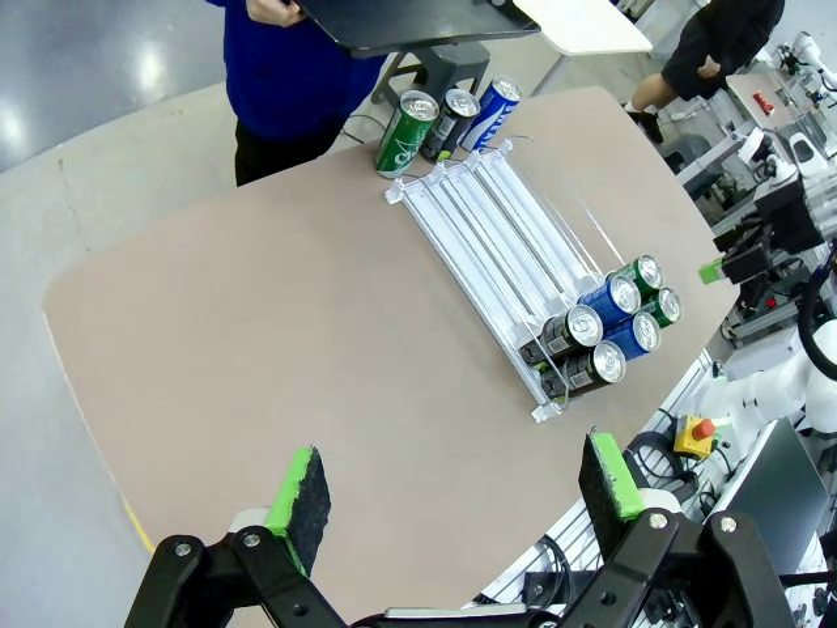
Q: I'm curious how wide the green can at pixel x=416, y=111 is. Tell me briefly.
A: Probably around 4.8cm.
